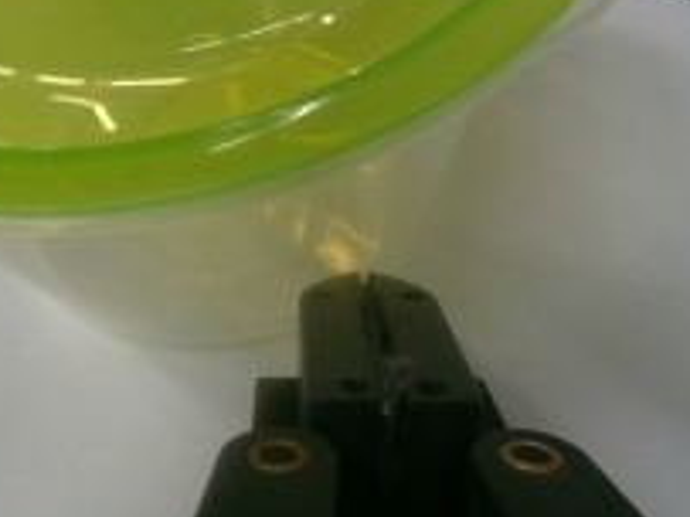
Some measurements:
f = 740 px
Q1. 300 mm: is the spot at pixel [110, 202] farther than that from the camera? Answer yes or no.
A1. No

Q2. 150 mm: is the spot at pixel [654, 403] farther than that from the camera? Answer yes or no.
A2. No

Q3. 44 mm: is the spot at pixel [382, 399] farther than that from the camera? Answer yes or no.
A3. Yes

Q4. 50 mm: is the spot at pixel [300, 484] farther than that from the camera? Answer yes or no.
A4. Yes

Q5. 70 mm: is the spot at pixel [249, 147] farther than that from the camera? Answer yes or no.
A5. Yes

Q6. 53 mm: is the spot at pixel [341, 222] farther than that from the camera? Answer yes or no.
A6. Yes

